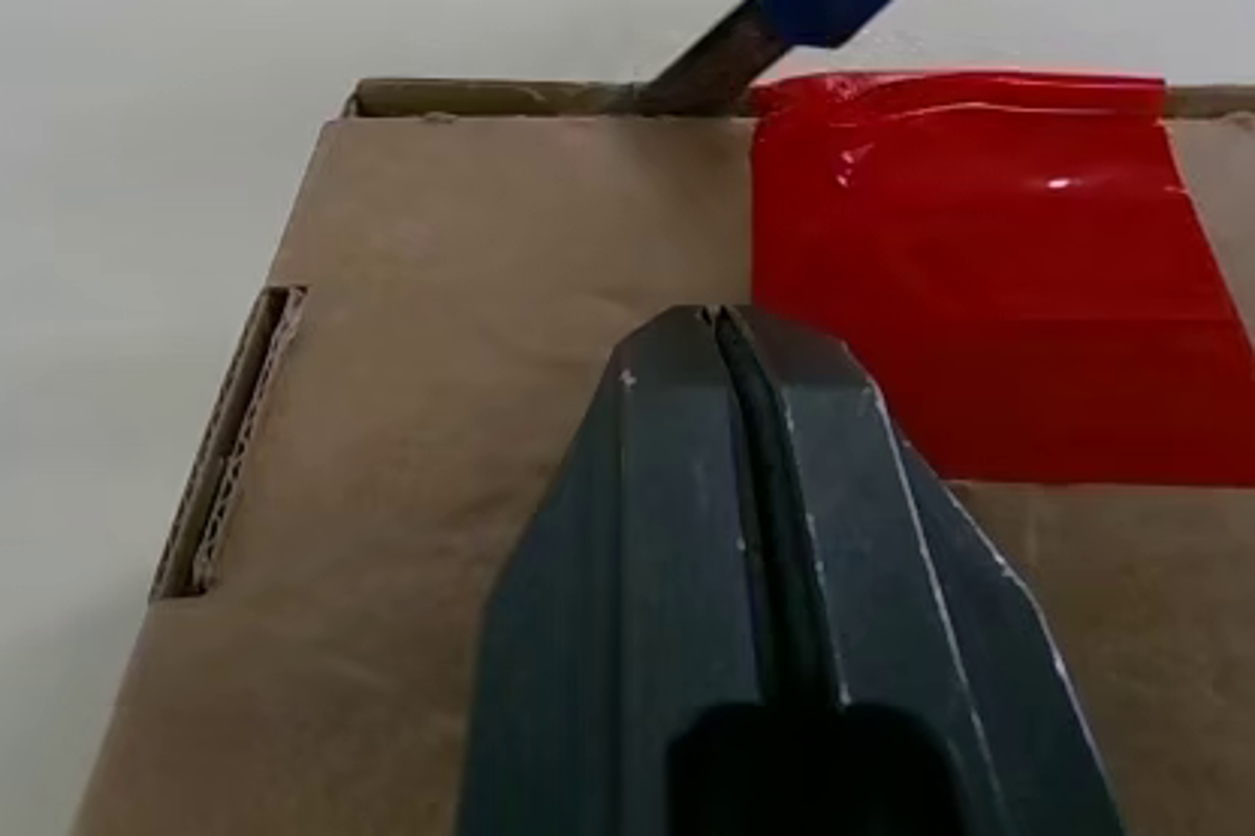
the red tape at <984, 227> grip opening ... 2 inches
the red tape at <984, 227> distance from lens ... 5 inches
